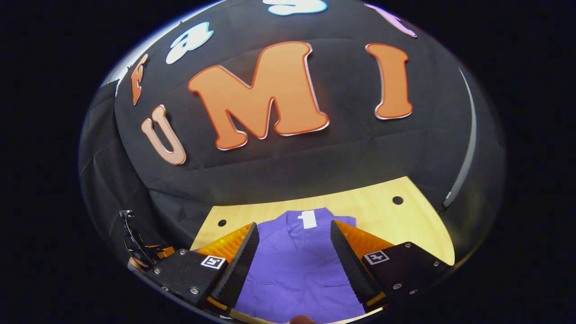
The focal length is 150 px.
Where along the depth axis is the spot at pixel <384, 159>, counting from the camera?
approximately 501 millimeters

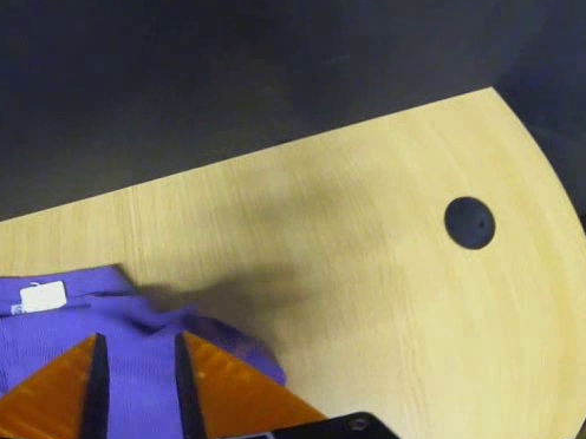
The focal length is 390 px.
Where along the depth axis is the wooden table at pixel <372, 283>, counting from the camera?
approximately 327 millimeters

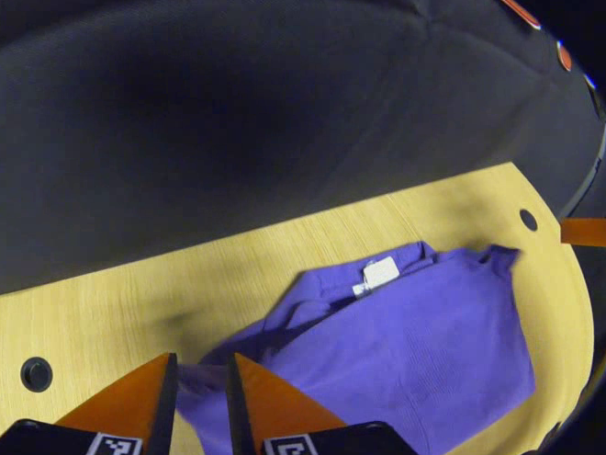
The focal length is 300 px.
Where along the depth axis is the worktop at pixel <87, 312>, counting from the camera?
approximately 289 millimeters

